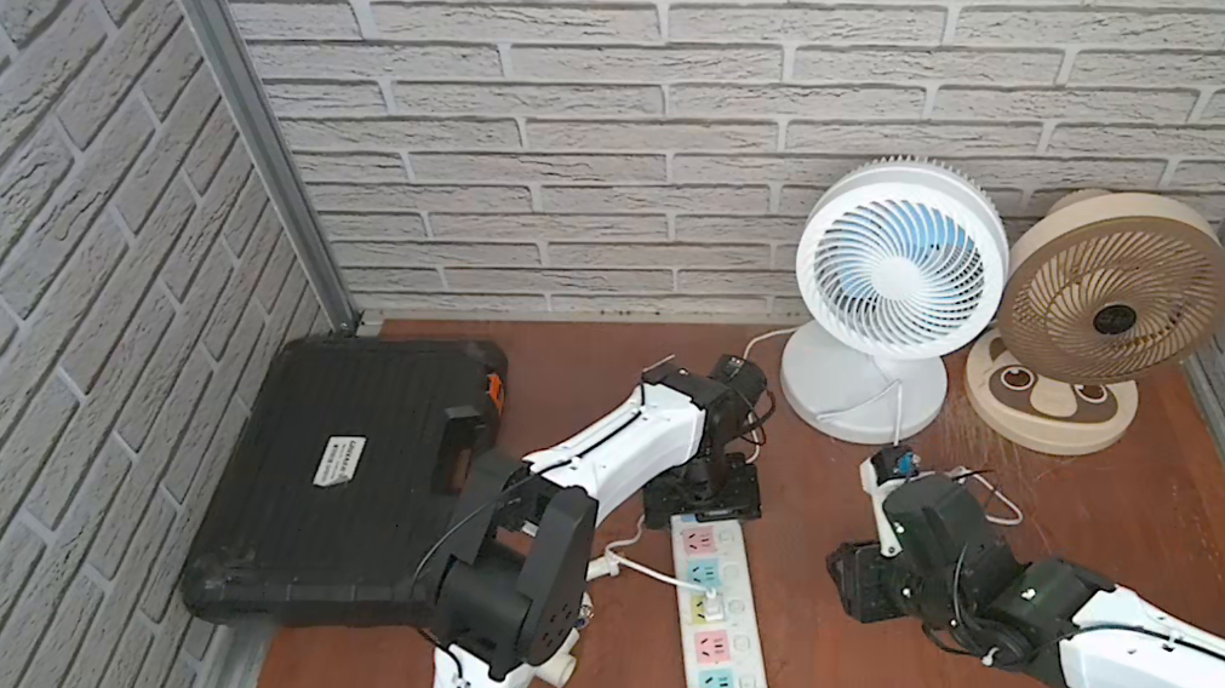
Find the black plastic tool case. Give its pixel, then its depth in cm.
(351, 464), 98.2 cm
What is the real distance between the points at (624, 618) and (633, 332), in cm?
43.5
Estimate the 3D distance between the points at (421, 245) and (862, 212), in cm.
61.5
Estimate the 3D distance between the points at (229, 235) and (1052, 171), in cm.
97.3
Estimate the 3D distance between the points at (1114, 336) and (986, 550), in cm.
43.5
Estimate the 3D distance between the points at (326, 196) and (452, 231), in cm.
15.7
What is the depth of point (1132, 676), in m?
0.539
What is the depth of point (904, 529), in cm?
64.9
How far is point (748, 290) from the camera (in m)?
1.230
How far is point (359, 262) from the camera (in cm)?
119.4
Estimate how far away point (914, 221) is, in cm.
87.5
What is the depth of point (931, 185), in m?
0.863
